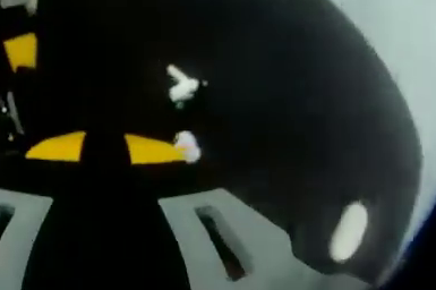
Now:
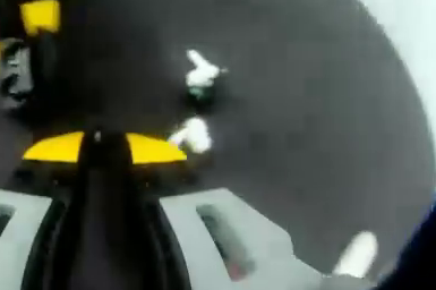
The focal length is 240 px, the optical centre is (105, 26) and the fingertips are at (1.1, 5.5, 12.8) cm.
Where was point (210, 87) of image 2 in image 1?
[192, 100]
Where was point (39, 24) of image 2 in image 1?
[22, 61]
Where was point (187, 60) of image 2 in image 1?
[167, 76]
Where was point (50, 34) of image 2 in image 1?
[32, 70]
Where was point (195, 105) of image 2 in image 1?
[181, 117]
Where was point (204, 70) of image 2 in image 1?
[185, 85]
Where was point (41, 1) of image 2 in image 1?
[22, 37]
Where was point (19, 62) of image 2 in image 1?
[10, 107]
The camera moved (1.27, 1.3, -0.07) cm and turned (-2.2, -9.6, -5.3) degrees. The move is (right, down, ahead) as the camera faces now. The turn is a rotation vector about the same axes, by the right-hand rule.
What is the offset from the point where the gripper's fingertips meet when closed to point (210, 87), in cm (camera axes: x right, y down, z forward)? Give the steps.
Match in image 1: (192, 100)
Lens distortion: too large to triangulate
Depth by eye: about 15.0 cm
Right of the camera: about 7.2 cm
Down from the camera: about 4.3 cm
From the fingertips = (right, down, depth) - fingertips = (7.2, 4.3, 15.0) - (1.1, 5.5, 12.8) = (6.1, -1.2, 2.2) cm
Would closing now pinch that exact spot? no
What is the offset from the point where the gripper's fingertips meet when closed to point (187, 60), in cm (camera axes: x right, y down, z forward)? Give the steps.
Match in image 1: (167, 76)
Lens distortion: too large to triangulate
Depth by eye: about 17.6 cm
Right of the camera: about 6.3 cm
Down from the camera: about 2.7 cm
From the fingertips = (right, down, depth) - fingertips = (6.3, 2.7, 17.6) - (1.1, 5.5, 12.8) = (5.2, -2.8, 4.8) cm
Would closing now pinch that exact spot? no
